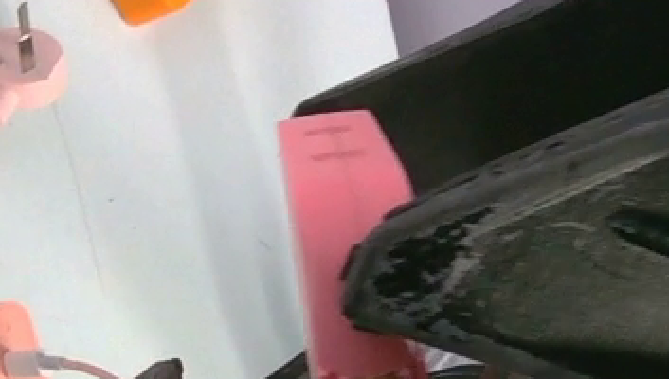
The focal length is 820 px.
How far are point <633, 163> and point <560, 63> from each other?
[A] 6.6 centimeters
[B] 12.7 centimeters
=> [A] 6.6 centimeters
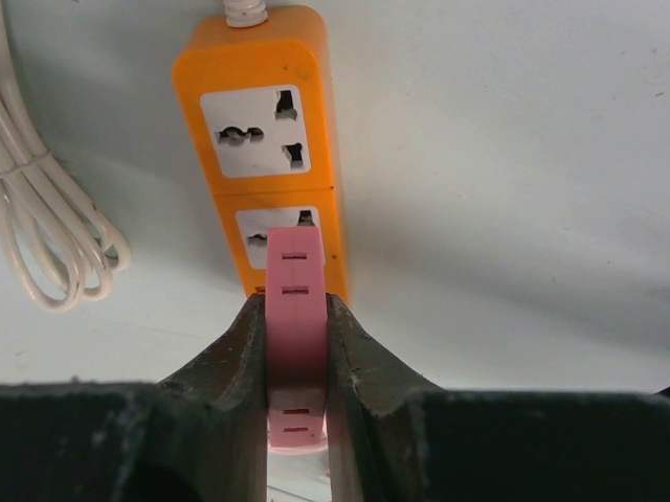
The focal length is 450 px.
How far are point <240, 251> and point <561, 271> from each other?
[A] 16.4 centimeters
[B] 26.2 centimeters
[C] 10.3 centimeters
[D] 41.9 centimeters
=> [A] 16.4 centimeters
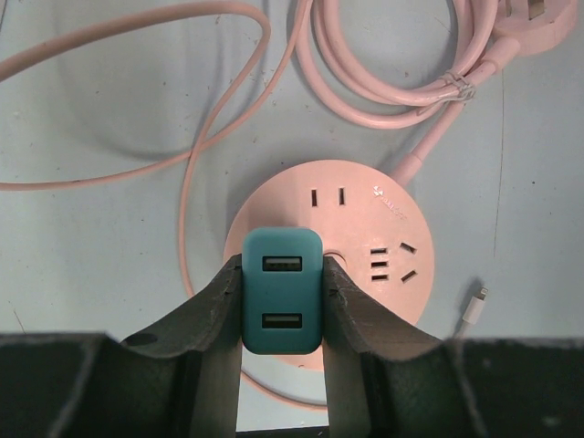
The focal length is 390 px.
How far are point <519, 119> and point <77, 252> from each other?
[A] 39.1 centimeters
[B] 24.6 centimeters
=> [B] 24.6 centimeters
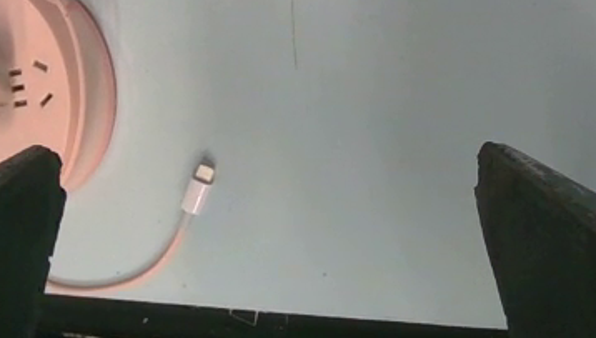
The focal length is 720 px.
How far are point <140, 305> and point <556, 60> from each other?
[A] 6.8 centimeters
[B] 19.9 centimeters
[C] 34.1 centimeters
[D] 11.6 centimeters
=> [B] 19.9 centimeters
